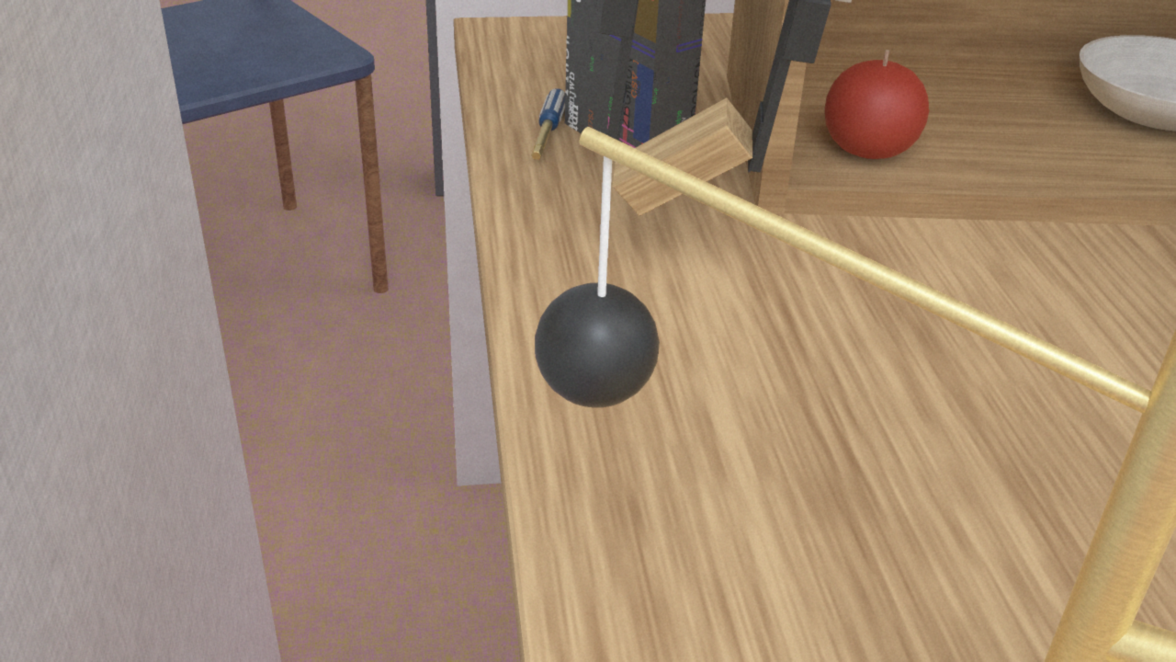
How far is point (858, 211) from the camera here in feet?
2.449

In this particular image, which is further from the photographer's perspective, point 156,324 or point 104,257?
point 156,324

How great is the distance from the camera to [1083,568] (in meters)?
0.309

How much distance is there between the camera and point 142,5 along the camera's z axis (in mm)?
918

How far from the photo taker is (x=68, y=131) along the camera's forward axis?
2.334 feet

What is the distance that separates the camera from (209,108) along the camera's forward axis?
1803 millimetres

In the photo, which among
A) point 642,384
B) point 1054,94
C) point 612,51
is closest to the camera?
point 642,384

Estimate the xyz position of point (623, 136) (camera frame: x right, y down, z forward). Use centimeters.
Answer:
(2.4, -13.1, 79.1)

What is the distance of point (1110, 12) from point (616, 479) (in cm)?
60.5

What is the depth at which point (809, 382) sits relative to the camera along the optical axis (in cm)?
60.5

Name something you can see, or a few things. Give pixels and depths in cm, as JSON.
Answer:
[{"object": "ball", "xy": [596, 345], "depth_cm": 35.4}, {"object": "screwdriver", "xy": [548, 119], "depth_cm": 82.4}]

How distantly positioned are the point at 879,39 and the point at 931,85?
0.059 meters

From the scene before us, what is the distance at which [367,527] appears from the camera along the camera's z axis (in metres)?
1.708

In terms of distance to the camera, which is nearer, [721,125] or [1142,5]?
[721,125]

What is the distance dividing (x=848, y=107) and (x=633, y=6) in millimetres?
238

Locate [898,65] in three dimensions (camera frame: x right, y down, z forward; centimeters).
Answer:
(19.9, -17.0, 75.2)

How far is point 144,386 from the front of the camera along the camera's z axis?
863 mm

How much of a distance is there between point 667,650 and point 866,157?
1.356 ft
